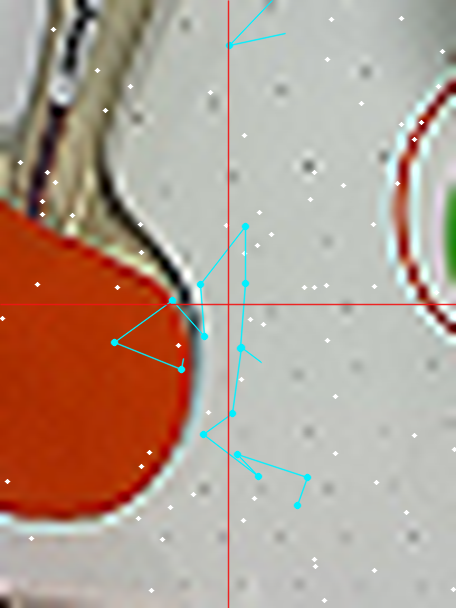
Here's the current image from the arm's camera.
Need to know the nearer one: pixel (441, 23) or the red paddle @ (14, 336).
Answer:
Pixel (441, 23).
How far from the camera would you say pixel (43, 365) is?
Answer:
338mm.
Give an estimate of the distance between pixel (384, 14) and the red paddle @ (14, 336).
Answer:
186mm.
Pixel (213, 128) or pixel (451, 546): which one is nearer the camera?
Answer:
Pixel (213, 128).
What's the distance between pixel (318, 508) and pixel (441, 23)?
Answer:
198mm.
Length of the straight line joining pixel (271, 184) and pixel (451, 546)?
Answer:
159mm.
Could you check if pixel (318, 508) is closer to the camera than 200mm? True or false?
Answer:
False.
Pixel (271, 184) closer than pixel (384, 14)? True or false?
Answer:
False.
